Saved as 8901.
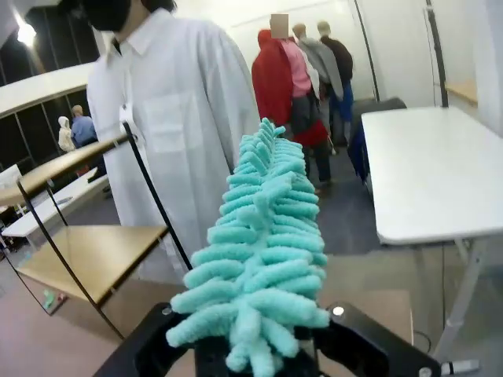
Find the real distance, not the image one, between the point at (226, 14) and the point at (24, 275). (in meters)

5.32 m

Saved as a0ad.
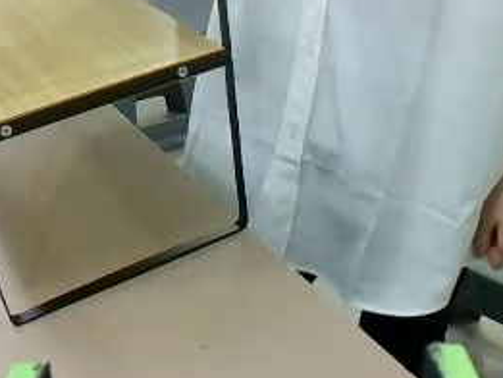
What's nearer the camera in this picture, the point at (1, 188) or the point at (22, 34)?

the point at (22, 34)

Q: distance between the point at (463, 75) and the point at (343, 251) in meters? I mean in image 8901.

2.85 m

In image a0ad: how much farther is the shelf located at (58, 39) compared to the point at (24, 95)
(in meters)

0.08 m

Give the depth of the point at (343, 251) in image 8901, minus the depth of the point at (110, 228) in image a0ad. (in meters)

1.11 m

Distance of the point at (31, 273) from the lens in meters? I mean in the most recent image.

0.54 m

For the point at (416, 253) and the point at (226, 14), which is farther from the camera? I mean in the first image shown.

the point at (226, 14)

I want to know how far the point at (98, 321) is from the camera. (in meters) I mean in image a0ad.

0.50 m

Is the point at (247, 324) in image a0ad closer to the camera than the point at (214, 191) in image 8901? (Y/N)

Y

